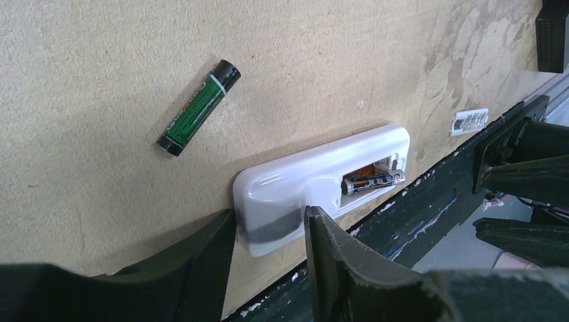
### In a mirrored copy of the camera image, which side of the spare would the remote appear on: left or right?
Left

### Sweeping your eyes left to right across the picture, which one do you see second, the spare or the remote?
The remote

